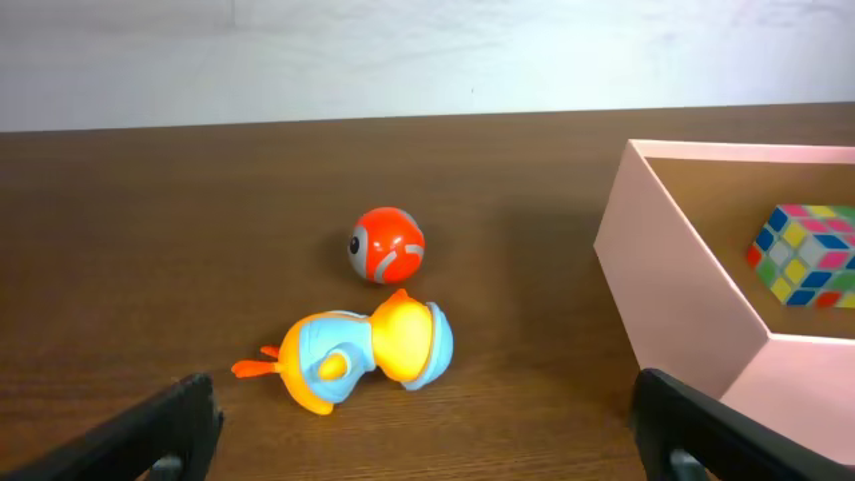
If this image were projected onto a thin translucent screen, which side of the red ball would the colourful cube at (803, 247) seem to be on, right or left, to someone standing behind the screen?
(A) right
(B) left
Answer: (B) left
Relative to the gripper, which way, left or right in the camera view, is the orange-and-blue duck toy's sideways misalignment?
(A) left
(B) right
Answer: (A) left
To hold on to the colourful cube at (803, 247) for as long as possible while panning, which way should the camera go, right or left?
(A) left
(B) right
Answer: (B) right
